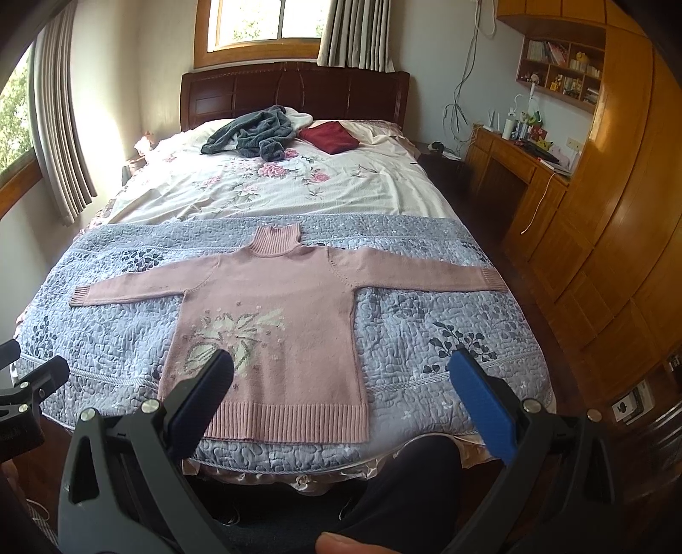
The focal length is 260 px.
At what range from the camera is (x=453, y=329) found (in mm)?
591

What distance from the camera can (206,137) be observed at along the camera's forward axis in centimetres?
135.9

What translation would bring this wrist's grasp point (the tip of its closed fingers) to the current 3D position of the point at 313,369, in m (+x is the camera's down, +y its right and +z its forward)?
(0.147, -0.060, 0.375)

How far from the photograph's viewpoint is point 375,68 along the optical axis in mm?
1494

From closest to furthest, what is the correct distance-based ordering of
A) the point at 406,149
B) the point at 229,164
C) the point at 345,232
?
the point at 345,232 < the point at 229,164 < the point at 406,149

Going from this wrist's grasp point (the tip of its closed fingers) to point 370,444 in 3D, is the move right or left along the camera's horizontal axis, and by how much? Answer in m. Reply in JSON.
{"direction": "right", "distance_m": 0.051}

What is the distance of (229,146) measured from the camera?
1.313 metres

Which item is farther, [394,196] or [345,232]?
[394,196]

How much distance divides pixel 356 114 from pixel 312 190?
3.689 feet

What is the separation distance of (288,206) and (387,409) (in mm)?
787

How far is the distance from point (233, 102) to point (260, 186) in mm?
1153

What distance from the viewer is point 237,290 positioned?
0.654 metres

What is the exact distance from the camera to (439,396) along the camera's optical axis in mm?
467

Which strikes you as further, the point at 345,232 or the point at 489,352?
the point at 345,232

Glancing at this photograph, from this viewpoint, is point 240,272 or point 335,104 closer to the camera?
point 240,272

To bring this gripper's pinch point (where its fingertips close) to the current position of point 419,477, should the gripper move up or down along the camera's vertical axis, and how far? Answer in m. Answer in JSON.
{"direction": "down", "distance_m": 0.296}

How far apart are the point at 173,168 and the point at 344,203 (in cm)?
102.2

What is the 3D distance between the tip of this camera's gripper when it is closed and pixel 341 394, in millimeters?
388

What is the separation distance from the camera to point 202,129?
140.7cm

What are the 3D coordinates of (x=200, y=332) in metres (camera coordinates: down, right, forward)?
(0.127, -0.332, 0.542)

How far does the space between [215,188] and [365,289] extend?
0.837 m

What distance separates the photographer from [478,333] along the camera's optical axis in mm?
578

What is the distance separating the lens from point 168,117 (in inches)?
62.49

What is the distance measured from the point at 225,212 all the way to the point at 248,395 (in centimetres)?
72.0

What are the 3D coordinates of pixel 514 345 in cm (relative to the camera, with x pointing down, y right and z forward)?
(17.2, 44.2, 54.9)

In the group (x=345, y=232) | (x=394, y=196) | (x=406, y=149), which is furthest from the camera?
(x=406, y=149)

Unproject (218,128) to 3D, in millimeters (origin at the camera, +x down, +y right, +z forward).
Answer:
(-992, -816, 1383)
